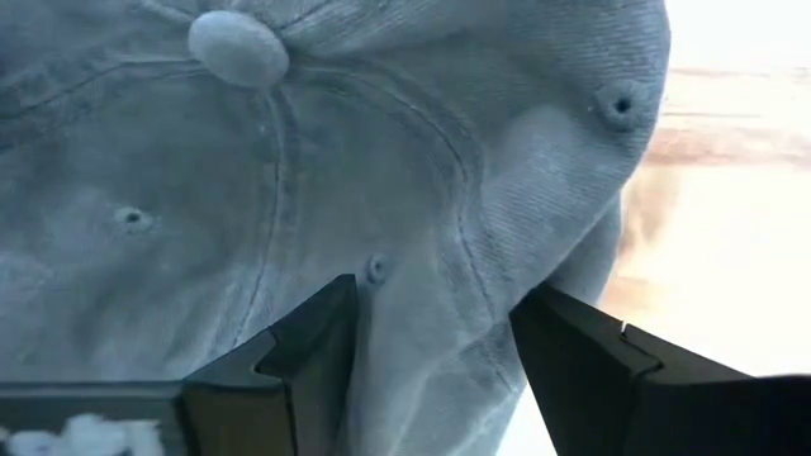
> How far do I need to slide sideways to line up with the grey cap at pixel <260, 146> (cm)?
Close to 4.8 centimetres to the left.
> What about the top button at pixel <235, 44>, within 4 centimetres of the jaw tips?
No.
> tcp to the grey cap at pixel <260, 146> along the approach axis, how far
[cm]
The grey cap at pixel <260, 146> is 1.3 centimetres ahead.
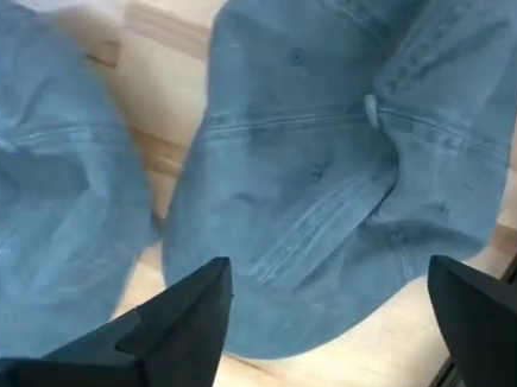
> How far do I need to slide sideways to line up with the grey-blue cap at pixel <344, 178> (cm)?
Close to 1.2 centimetres to the right.
> What about the grey cap at pixel <39, 232>, within 10 centimetres of the jaw tips?
No.
> tcp to the grey-blue cap at pixel <344, 178> along the approach axis, how far
[cm]
The grey-blue cap at pixel <344, 178> is 11.5 centimetres ahead.
